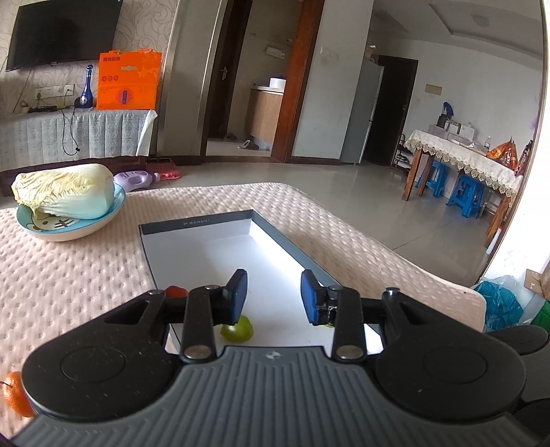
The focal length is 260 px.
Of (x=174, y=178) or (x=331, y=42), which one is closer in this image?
(x=174, y=178)

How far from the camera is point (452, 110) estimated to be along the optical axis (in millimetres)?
3090

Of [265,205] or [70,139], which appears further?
[70,139]

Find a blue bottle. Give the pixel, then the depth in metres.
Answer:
(87, 87), 1.262 metres

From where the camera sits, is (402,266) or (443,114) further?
(443,114)

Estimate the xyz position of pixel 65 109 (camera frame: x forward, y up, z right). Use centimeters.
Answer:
(118.1, 71.4, -140.4)

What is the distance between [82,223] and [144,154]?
4.527 ft

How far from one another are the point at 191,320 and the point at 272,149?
2.90 m

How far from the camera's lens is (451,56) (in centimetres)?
280.8

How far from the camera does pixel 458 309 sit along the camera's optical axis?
0.940ft

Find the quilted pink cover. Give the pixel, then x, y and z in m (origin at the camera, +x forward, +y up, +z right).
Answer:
[69, 271], at (0.234, -0.068, -0.250)

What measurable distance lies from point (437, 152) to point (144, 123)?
2476mm

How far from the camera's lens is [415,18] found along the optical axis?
2583 millimetres

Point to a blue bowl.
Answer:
[74,229]

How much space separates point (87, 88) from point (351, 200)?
2313mm

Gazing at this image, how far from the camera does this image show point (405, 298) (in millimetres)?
90

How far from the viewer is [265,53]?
3.10 meters

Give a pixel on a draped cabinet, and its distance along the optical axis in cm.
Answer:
(74, 137), 116.4 cm

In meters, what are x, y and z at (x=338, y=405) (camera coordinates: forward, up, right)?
(0.042, -0.040, 0.013)

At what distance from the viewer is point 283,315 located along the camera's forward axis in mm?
261

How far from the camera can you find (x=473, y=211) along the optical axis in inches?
107.18
